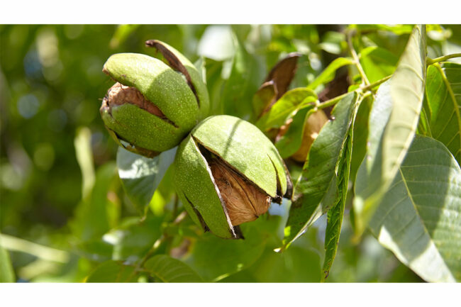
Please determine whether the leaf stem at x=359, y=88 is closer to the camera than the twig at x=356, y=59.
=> Yes.
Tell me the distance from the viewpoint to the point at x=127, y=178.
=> About 315 mm.
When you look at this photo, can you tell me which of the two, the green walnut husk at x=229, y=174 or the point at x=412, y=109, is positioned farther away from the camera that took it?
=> The green walnut husk at x=229, y=174.
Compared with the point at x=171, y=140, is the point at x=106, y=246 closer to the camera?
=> No.
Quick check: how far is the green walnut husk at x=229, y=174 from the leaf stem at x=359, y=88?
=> About 68 mm.
